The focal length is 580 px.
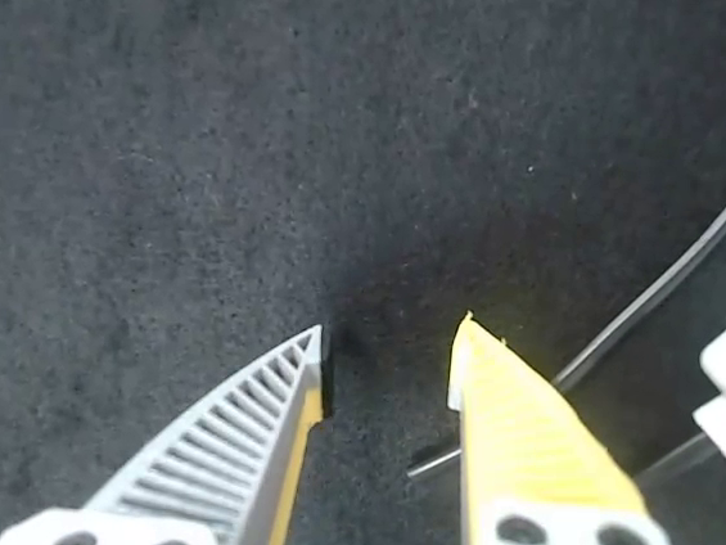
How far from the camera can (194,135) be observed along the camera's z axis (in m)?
0.12

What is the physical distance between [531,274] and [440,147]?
0.106ft

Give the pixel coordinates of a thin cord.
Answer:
[653, 301]

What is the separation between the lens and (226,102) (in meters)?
0.12

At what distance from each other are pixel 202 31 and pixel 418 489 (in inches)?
4.31

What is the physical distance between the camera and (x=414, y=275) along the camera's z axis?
0.405ft

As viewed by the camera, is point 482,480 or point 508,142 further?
point 508,142

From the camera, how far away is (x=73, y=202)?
12.6cm

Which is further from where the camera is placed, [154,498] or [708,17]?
[708,17]

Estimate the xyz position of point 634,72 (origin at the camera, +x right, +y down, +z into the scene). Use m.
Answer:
(0.051, -0.037, 0.109)

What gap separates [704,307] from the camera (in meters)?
0.12

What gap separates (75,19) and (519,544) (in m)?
0.12

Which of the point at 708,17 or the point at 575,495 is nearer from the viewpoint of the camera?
the point at 575,495

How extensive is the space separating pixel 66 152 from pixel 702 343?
13.9 centimetres

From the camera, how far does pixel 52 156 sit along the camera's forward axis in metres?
0.12

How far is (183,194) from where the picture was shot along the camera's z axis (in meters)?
0.12

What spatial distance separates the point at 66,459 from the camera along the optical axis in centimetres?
14.3

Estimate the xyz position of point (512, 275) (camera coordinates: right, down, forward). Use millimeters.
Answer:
(31, 1, 122)
